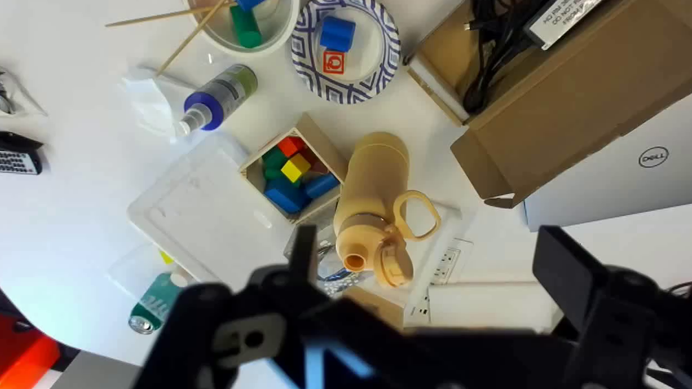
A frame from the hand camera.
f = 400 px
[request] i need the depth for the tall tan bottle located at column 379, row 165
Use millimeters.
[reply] ~564 mm
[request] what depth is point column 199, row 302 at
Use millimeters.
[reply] ~103 mm
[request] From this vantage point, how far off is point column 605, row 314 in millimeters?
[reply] ~92 mm
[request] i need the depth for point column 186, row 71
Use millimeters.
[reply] ~637 mm
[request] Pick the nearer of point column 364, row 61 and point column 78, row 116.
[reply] Point column 364, row 61
